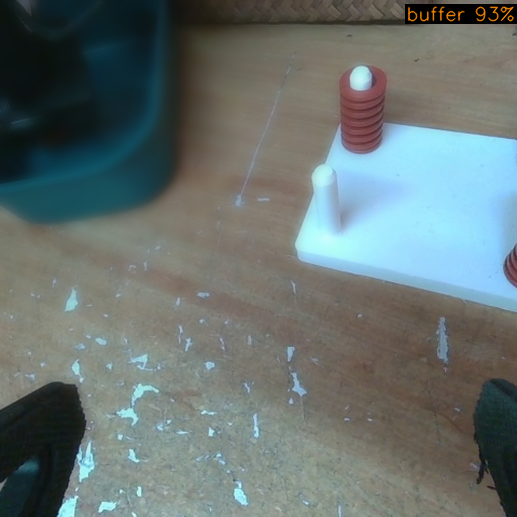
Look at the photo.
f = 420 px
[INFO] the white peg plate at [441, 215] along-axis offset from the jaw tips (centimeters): 18.2
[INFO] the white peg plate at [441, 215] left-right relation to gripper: right
